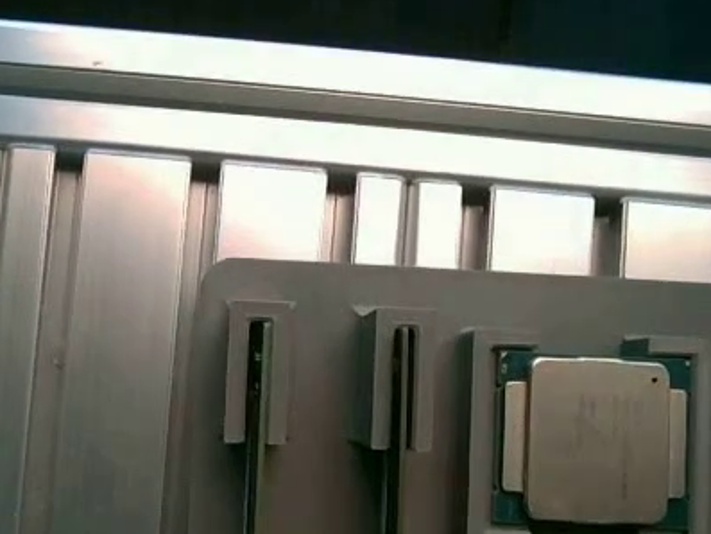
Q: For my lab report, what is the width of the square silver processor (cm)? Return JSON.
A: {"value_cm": 3.8}
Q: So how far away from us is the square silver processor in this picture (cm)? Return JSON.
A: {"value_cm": 18.3}
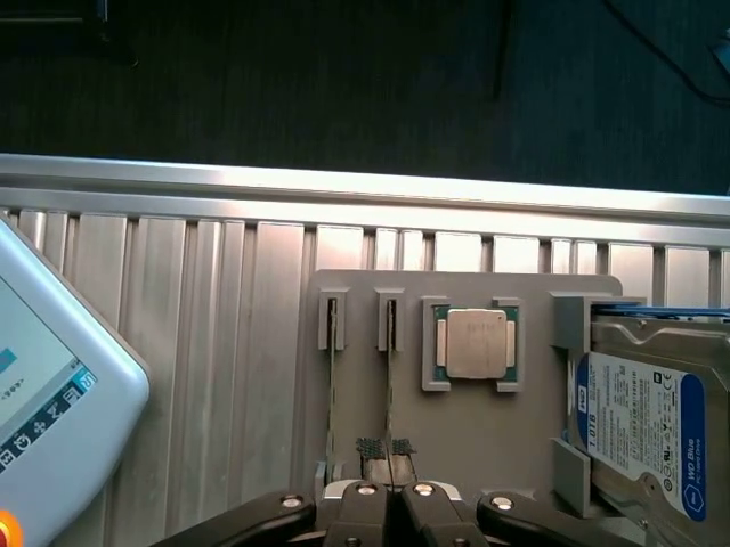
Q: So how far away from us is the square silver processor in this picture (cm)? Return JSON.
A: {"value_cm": 28.0}
